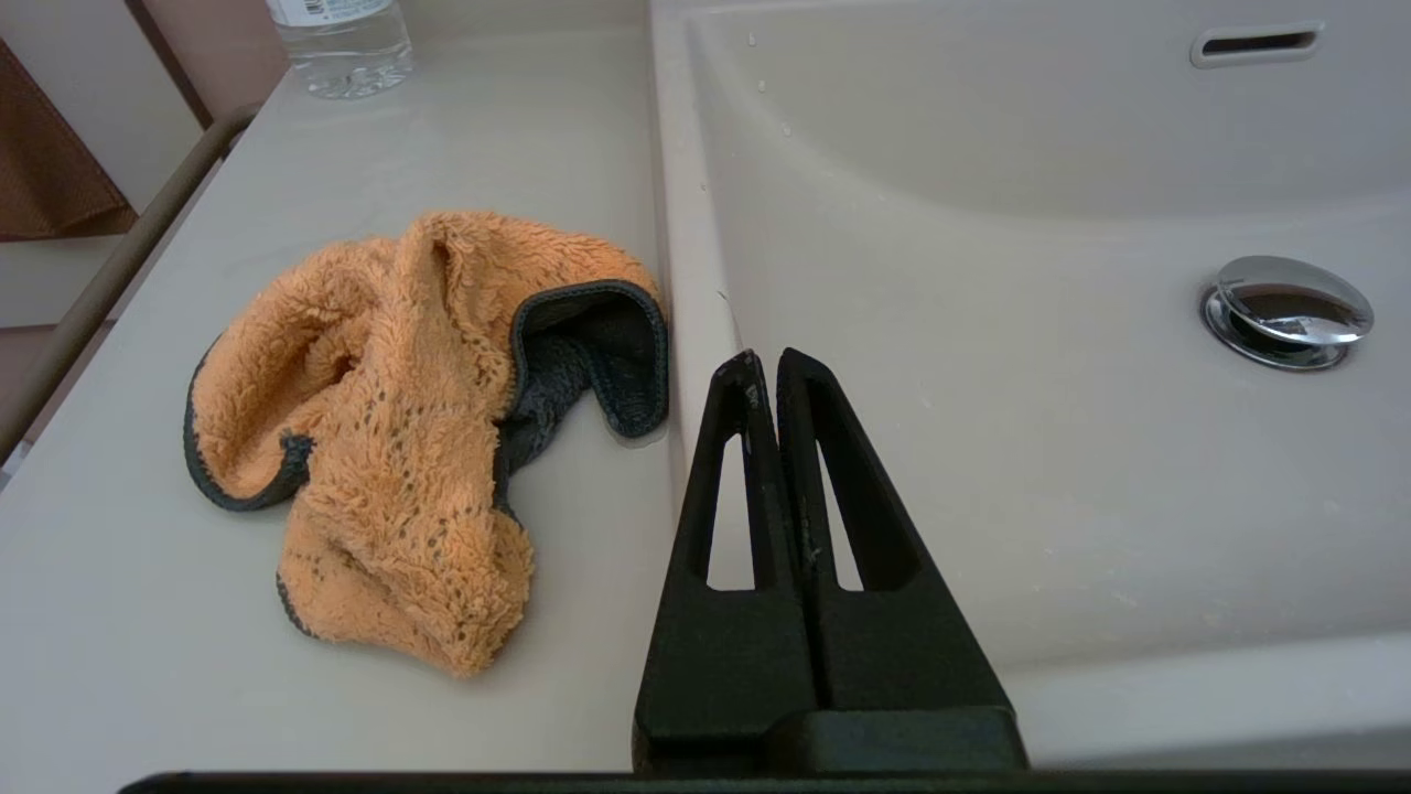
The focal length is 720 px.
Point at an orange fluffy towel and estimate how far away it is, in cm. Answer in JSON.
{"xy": [385, 419], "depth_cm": 18.1}
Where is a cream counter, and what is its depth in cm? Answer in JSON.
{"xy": [132, 618], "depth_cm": 20.2}
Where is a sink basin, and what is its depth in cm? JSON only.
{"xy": [993, 442], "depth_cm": 28.8}
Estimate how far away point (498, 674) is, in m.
0.187
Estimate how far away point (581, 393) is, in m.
0.254
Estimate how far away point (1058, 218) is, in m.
0.414
